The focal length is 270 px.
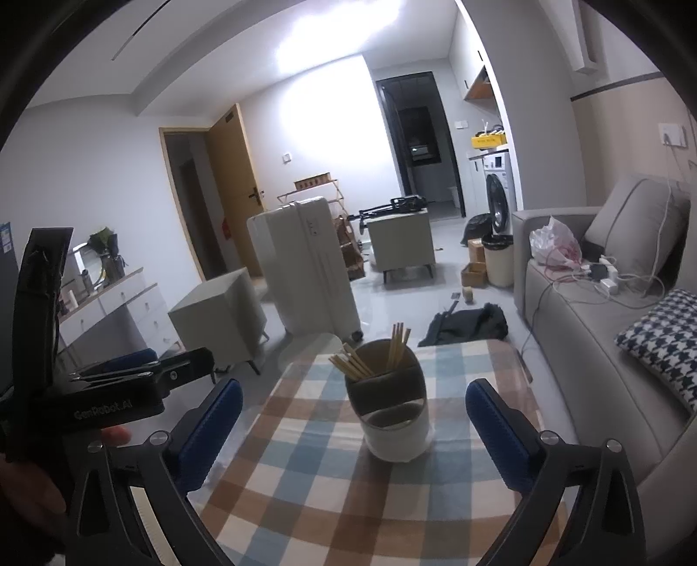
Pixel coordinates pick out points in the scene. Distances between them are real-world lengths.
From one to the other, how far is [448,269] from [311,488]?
72.41 inches

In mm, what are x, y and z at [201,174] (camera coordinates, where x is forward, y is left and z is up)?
(2943, 2136, 1767)

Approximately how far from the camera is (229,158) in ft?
8.202

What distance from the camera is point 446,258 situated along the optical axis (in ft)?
7.043

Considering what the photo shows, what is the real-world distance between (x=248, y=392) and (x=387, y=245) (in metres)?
1.280

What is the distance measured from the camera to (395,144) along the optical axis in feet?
8.467

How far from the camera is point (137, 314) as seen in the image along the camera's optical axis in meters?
1.395

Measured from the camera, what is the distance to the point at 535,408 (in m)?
0.381

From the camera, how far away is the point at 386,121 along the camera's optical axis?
7.819 ft

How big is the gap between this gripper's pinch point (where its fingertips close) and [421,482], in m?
0.326

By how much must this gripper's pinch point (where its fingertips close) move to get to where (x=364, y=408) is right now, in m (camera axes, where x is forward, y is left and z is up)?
(0.234, -0.011, -0.115)

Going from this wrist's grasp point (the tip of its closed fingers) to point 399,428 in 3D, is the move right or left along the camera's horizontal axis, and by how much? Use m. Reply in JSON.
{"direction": "right", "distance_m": 0.057}

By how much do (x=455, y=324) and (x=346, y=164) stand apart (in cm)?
224.0

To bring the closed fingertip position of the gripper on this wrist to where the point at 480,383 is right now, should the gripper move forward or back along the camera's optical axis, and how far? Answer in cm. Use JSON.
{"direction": "back", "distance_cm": 2.0}

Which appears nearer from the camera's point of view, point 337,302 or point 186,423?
point 186,423

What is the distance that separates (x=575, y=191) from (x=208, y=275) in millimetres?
4358

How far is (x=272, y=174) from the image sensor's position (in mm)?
2786

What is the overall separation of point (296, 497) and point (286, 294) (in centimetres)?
94.0

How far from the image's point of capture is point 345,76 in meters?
2.149

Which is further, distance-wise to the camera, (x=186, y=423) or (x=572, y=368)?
(x=572, y=368)

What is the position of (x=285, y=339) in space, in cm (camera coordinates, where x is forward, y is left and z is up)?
(155.3, 42.0, -21.9)

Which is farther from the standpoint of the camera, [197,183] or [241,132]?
[197,183]

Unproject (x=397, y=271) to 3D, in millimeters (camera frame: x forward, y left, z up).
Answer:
(2125, -323, 246)

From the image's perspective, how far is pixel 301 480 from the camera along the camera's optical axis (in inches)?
14.90

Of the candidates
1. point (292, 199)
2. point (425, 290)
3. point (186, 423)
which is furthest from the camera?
point (292, 199)

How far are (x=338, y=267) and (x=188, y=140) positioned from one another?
344.8cm

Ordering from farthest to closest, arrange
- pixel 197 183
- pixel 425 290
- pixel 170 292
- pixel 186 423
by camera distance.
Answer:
pixel 197 183
pixel 170 292
pixel 425 290
pixel 186 423
